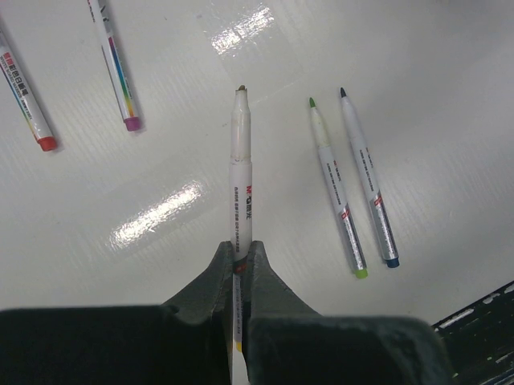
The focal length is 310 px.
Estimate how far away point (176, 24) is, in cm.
21.5
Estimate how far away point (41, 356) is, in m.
0.032
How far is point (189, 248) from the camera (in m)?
0.231
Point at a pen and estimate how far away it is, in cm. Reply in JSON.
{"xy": [332, 176], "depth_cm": 22.1}
